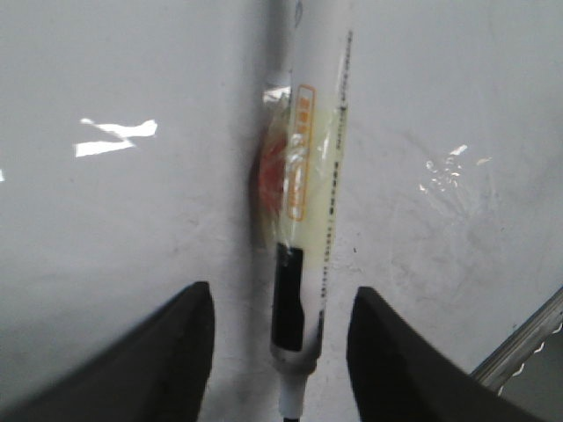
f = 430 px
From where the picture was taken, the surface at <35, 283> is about 100 mm away.
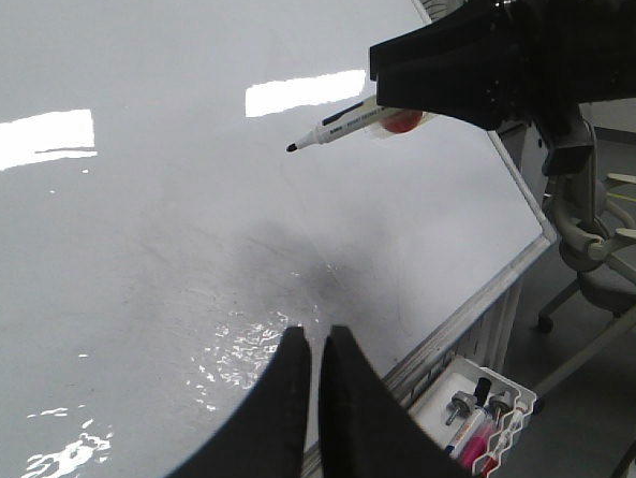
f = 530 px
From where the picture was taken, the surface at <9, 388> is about 254 mm away.
